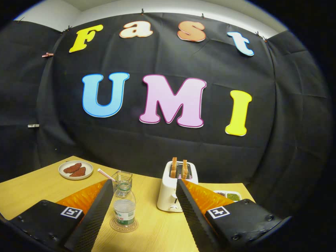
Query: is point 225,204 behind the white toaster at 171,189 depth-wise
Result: no
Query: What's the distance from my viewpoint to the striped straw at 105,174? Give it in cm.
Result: The depth is 40.7 cm.
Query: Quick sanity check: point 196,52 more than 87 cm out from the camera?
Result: no
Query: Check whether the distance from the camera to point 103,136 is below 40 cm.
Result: no
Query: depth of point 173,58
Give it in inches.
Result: It's roughly 26.3 in from the lens.
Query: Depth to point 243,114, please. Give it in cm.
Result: 69.2 cm or so.
